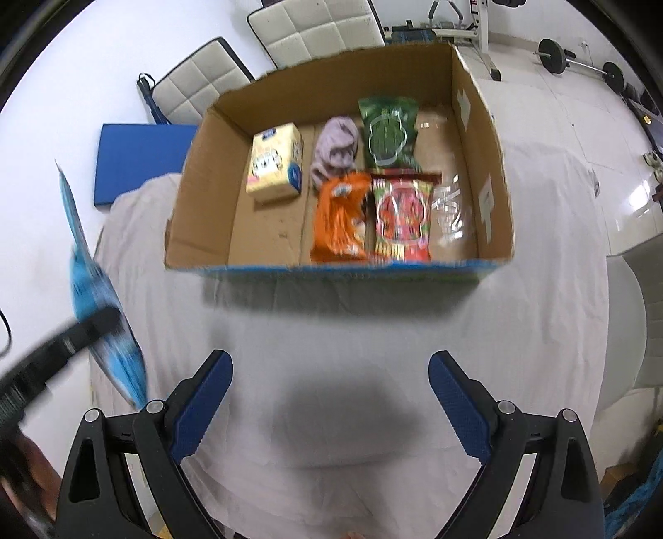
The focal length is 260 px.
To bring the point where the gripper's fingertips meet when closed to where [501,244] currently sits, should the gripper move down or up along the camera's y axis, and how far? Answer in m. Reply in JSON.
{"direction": "up", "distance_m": 0.065}

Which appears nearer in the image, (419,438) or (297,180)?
(419,438)

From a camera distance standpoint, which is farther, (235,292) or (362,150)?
(235,292)

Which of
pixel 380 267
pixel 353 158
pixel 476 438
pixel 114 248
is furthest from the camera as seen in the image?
pixel 114 248

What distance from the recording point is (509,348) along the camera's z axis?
207 mm

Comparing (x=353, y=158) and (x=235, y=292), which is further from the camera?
(x=235, y=292)

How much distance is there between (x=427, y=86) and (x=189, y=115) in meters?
0.927

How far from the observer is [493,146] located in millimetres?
149

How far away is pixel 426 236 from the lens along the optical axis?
0.726ft

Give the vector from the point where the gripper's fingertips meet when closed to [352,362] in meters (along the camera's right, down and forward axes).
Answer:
(0.023, 0.047, 0.132)

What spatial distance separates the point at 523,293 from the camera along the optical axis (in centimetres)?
20.9

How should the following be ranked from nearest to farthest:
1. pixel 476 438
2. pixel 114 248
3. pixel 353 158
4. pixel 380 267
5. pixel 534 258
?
pixel 476 438, pixel 380 267, pixel 534 258, pixel 353 158, pixel 114 248

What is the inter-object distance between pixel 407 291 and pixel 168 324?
0.386 metres

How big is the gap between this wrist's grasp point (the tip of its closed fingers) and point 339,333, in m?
0.144

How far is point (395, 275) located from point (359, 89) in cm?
24.0

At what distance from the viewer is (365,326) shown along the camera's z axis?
0.866 ft

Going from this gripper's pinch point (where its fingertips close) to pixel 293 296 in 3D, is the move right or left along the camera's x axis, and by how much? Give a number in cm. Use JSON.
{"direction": "left", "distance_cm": 4.5}

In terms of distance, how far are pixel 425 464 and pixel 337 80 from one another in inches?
17.90

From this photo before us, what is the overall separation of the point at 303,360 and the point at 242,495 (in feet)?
0.858

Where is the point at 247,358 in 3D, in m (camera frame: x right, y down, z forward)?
(-0.106, 0.097, 0.307)

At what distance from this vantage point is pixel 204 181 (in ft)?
0.938

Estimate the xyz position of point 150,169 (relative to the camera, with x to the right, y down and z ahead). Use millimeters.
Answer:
(-602, -382, 637)

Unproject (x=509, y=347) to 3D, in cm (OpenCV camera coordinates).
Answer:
(18.2, 6.5, 20.7)

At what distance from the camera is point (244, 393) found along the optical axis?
300 millimetres

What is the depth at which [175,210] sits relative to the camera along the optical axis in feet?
0.820

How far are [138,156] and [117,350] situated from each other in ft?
2.782

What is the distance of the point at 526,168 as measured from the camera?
0.217 metres
